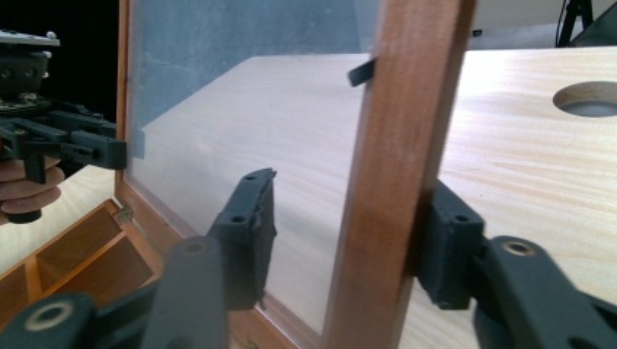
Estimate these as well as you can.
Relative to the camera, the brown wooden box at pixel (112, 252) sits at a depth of 21 cm.
